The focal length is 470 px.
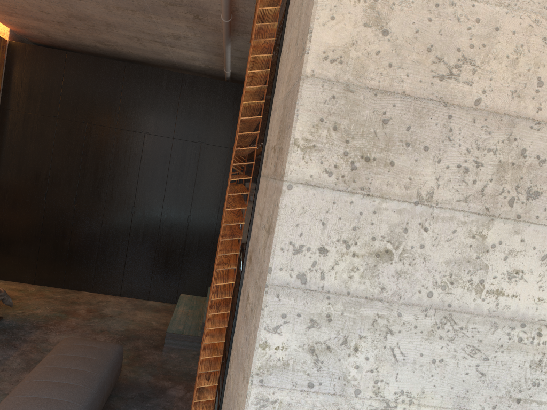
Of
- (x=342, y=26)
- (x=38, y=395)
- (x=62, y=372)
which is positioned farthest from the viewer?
(x=62, y=372)

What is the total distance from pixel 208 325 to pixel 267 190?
2.08 ft

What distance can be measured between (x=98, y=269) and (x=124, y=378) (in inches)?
97.6

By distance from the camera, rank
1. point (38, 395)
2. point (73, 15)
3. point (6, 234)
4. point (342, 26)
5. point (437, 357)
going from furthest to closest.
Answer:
point (6, 234) → point (73, 15) → point (38, 395) → point (437, 357) → point (342, 26)

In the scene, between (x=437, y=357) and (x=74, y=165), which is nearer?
(x=437, y=357)

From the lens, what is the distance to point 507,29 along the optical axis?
91 cm

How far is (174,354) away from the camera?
15.4ft

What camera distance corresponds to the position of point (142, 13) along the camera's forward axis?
4304 millimetres

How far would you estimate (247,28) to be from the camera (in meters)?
4.21

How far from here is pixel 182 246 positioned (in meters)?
6.28

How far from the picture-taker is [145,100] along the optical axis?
20.0ft

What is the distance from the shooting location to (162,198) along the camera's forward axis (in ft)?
20.4

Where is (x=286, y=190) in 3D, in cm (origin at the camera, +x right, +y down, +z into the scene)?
(2, -3, 90)

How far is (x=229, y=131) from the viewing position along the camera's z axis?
20.4 ft

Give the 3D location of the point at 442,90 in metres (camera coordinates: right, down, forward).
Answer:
(0.32, -0.22, 0.91)

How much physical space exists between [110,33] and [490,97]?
16.9 feet

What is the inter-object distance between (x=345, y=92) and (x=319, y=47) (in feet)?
0.32

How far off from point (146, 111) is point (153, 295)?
2.42 metres

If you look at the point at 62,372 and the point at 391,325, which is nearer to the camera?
the point at 391,325

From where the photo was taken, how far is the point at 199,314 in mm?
5579

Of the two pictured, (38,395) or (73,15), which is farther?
(73,15)

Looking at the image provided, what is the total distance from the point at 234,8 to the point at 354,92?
10.5 ft

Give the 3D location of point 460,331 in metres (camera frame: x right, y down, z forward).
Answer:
(0.38, 0.25, 0.95)
